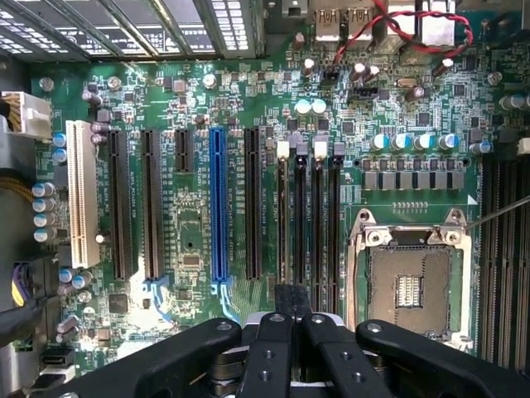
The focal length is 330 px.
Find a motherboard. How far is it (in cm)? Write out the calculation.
Pixel: (214, 182)
Edges: (34, 206), (481, 182)
Size in pixels = sqrt((481 - 34)**2 + (206 - 182)**2) = 448 px
Real size ~ 27.3 cm
Distance from the camera = focal length * real size / size in pixels = 330 * 27.3 / 448 = 20.1 cm
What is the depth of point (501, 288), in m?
0.20
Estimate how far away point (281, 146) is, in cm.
18.3
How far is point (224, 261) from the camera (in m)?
0.20
